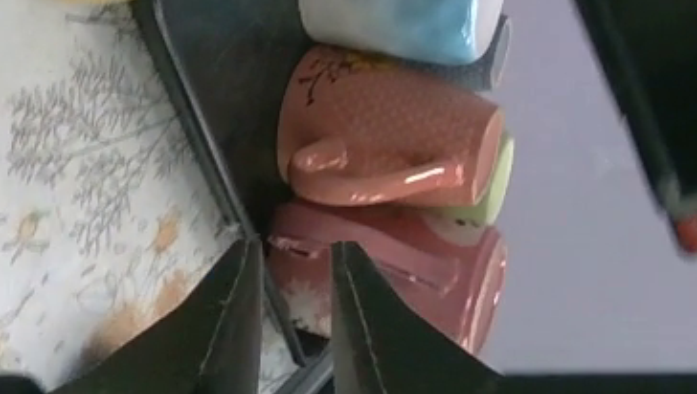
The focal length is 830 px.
How far back from the lens is the spot at pixel (215, 186)? Answer: 34.7 cm
Guess how far the spot at pixel (460, 329) is from the lens. Answer: 42.8 cm
Depth order question: does the spot at pixel (52, 167) come after the spot at pixel (573, 291) going away from the camera? Answer: no
What's the 3D distance the spot at pixel (150, 364) to the spot at pixel (274, 54)? Answer: 32.6 cm
Does the spot at pixel (150, 364) fall at a range of less than 20 cm from the camera? Answer: yes
Let me know the depth of the spot at pixel (60, 381). Answer: 30.1 cm
Compute the depth of the spot at pixel (274, 54) in camera coordinates. Answer: 40.1 cm
